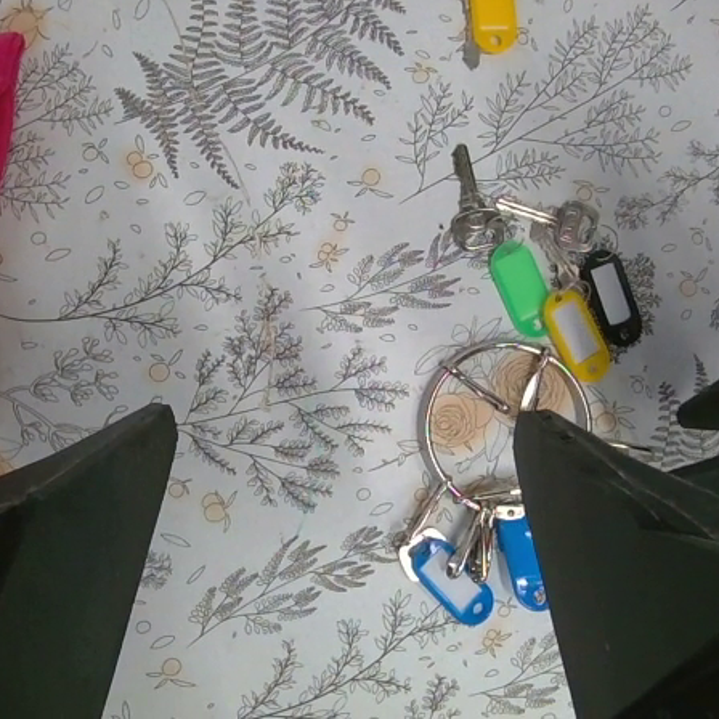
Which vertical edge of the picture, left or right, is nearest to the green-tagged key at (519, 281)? right
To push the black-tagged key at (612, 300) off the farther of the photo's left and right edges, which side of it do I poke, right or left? right
